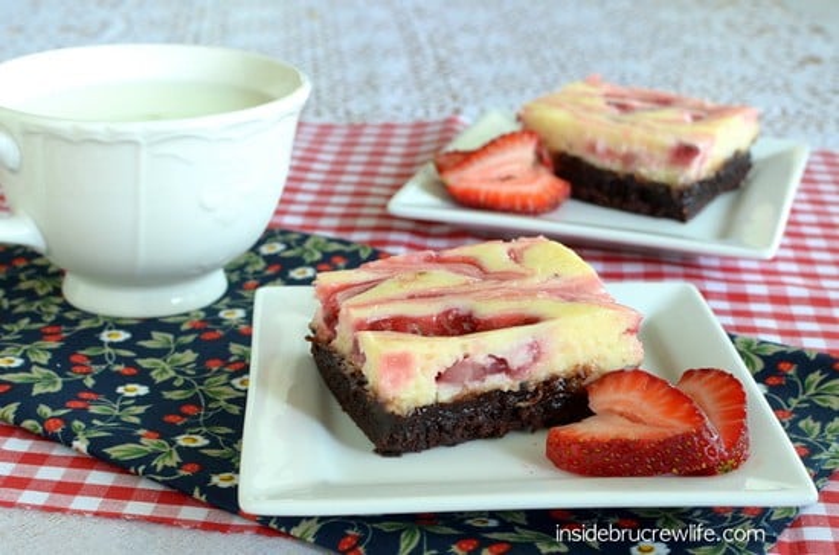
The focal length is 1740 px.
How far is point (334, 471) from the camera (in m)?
0.46
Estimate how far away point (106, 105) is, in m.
0.57
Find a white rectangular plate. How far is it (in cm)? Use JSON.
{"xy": [481, 470], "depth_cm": 46.1}
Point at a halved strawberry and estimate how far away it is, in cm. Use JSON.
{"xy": [635, 430], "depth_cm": 45.1}
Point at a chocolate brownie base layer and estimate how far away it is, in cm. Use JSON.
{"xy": [449, 415], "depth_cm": 47.0}
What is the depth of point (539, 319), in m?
0.48
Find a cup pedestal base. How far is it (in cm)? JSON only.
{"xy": [144, 296], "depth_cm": 56.5}
